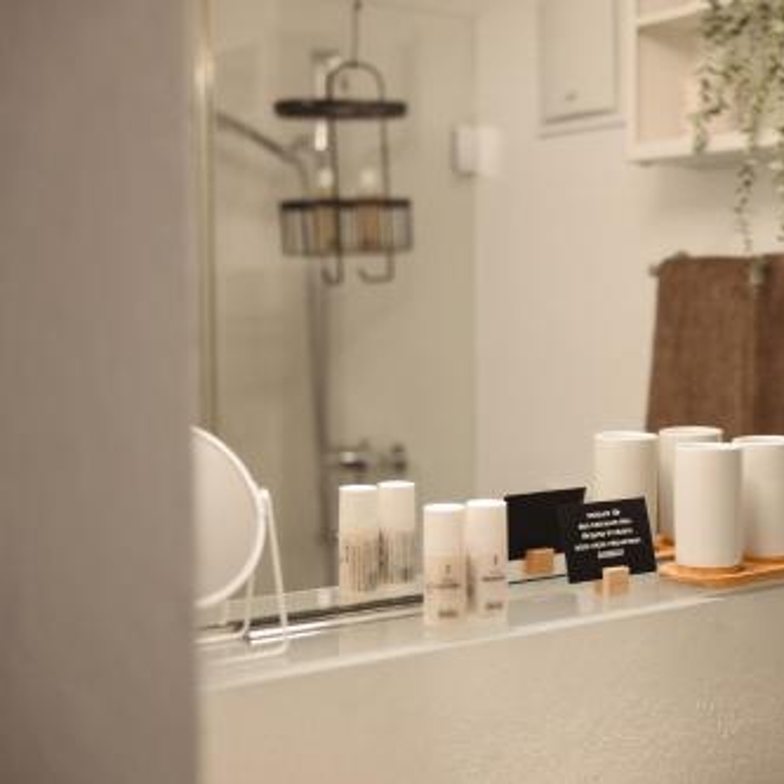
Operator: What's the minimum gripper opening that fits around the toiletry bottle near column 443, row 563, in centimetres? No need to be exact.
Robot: I'd put it at 4 cm.
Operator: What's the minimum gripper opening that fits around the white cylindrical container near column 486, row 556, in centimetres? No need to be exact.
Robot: I'd put it at 4 cm.
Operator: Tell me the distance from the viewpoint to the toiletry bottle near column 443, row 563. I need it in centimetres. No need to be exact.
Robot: About 191 cm.
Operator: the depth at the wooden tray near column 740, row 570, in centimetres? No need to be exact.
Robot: Roughly 208 cm.
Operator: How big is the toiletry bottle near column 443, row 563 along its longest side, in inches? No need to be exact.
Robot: I make the toiletry bottle near column 443, row 563 about 4 in.
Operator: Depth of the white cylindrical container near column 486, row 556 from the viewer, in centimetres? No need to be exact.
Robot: Its depth is about 193 cm.
